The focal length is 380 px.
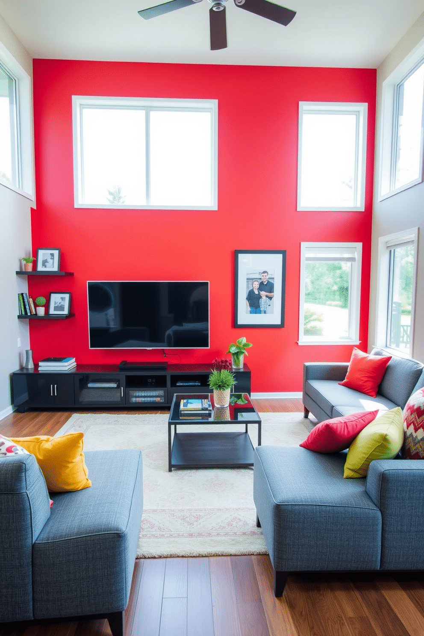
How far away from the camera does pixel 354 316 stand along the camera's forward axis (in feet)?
15.9

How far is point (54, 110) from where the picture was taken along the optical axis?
14.6ft

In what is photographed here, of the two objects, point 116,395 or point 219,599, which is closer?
point 219,599

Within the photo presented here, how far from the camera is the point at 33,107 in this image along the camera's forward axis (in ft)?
14.5

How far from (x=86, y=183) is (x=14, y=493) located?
412 cm

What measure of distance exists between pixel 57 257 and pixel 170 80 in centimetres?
247

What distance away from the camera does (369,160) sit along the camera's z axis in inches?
185

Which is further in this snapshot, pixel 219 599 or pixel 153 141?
pixel 153 141

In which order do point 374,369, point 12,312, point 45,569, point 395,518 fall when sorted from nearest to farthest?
point 45,569
point 395,518
point 374,369
point 12,312

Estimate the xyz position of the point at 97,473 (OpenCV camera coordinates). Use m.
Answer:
(-0.57, 0.77, 1.89)

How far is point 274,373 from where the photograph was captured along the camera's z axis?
15.8 feet

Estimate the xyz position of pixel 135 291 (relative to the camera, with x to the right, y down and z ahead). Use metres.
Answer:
(-0.89, -0.31, 4.46)

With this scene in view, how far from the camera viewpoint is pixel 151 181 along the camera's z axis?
465cm

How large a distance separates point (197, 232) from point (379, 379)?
2613 mm

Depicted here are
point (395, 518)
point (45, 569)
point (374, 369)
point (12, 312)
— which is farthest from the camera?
point (12, 312)

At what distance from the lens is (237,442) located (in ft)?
10.6

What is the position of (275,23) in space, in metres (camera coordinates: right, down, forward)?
(0.63, -2.91, 3.77)

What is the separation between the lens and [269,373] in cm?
482

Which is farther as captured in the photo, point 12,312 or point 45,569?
point 12,312

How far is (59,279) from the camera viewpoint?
4.59 metres

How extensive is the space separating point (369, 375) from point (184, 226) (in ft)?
8.73

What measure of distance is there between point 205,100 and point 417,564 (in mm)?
4721

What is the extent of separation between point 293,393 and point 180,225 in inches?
99.7
